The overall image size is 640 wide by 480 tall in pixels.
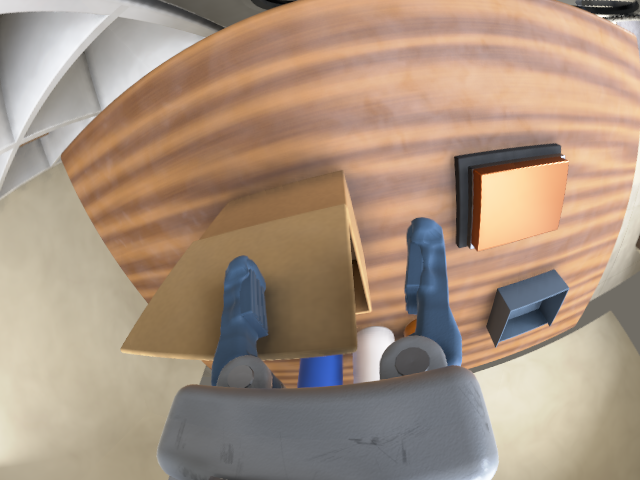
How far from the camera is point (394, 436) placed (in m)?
0.032

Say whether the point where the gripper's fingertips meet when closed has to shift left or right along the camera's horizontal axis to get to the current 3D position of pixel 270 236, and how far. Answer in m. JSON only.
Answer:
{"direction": "left", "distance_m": 0.042}

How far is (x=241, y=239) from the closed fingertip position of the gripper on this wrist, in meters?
0.100

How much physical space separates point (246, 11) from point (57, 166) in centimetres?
143.8

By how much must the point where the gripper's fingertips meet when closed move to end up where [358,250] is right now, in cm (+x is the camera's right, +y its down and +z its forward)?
(3.0, 0.2, 10.7)

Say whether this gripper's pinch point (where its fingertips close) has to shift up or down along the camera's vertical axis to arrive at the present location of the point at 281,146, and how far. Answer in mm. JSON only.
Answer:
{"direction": "up", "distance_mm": 113}

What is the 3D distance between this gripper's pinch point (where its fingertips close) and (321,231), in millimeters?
49

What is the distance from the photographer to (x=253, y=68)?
0.728 feet

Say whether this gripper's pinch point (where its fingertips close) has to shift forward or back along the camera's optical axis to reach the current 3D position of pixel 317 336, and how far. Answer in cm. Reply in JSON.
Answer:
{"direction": "back", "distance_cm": 2.4}

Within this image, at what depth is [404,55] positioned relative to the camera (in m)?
0.206

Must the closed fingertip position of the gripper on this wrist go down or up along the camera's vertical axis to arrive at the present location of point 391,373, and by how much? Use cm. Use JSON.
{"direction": "down", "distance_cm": 2.7}

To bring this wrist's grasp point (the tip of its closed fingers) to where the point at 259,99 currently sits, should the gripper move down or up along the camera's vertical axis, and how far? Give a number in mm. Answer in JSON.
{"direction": "up", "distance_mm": 160}

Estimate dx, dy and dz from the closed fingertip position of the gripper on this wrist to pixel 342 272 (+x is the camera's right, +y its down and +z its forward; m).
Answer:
(0.006, 0.009, 0.006)

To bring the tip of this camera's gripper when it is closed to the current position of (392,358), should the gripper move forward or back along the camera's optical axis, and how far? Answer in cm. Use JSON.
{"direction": "back", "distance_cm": 6.2}

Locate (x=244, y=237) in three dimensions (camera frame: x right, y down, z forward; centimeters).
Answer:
(-6.0, -0.2, 19.7)

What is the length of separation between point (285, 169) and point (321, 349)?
234mm

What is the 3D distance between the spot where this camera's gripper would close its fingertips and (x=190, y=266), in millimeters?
124

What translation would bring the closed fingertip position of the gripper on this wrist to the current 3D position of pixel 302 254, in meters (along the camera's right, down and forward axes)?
(-0.016, 0.001, 0.030)

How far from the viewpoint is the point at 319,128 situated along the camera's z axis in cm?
25.8

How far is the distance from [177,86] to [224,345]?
296 millimetres
